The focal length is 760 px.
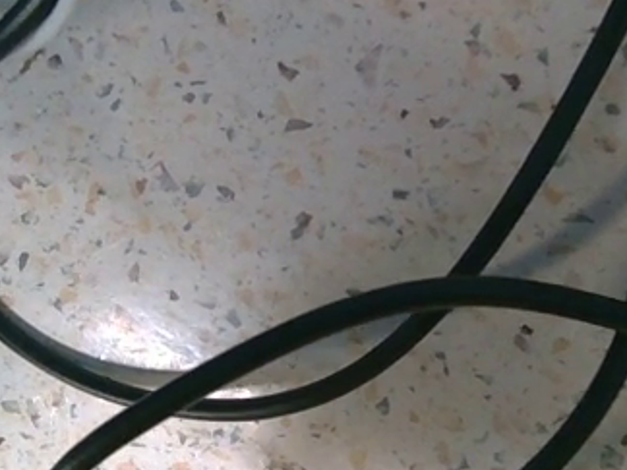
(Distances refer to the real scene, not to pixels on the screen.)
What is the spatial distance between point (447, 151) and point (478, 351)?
0.093ft

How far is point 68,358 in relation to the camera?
4.83 inches

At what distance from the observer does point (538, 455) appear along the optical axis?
0.337 feet

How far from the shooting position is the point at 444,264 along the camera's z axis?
0.345 feet

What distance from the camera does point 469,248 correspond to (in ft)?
0.336

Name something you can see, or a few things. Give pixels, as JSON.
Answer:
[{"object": "black cable", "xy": [523, 304]}]

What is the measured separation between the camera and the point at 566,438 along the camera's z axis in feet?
0.331

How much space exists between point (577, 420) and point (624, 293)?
19 mm

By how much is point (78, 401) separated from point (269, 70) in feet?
0.201

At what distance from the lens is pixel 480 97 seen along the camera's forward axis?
0.100 meters

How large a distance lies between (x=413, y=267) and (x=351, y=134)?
0.021m

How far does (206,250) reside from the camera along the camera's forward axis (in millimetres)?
114

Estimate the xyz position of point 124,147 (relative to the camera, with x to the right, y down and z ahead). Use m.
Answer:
(-0.028, -0.013, 0.115)

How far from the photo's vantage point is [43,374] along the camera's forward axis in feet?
0.411

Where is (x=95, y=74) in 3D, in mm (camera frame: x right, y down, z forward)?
(-32, -24, 114)
